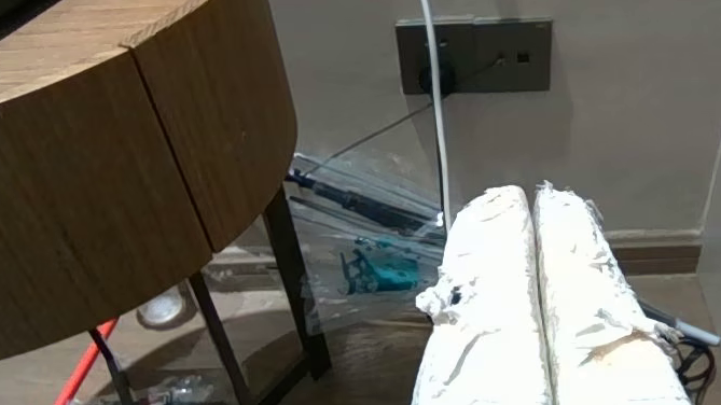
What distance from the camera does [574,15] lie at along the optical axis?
741mm

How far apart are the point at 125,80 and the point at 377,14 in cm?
43.4

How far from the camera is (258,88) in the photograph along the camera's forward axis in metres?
0.487

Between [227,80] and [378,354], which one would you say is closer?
[227,80]

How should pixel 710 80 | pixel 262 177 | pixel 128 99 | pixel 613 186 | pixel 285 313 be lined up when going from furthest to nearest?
pixel 285 313 > pixel 613 186 > pixel 710 80 > pixel 262 177 > pixel 128 99

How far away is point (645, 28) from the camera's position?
73.7cm

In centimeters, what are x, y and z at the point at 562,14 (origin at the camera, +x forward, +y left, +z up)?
(74.3, -21.8, 20.4)

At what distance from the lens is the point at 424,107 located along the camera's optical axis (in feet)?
2.760

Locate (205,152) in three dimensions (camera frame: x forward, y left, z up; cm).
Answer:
(44.8, 9.3, 2.9)

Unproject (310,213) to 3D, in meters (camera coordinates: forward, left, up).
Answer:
(0.902, 0.060, -0.017)

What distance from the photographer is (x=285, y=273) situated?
80.5 centimetres

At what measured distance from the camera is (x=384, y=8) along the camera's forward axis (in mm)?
768

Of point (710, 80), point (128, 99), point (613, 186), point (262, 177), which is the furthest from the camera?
point (613, 186)

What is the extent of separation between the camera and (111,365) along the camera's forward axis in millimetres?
920

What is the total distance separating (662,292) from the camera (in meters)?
0.927

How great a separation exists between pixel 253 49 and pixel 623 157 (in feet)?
1.798

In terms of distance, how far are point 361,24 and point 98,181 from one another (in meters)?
0.449

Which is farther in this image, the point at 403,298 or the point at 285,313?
the point at 285,313

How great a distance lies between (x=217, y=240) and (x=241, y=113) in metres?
0.085

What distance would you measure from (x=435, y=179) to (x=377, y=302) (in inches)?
7.10

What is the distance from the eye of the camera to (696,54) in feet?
2.450

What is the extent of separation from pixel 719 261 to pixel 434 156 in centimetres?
39.3

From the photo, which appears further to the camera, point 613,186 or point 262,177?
point 613,186
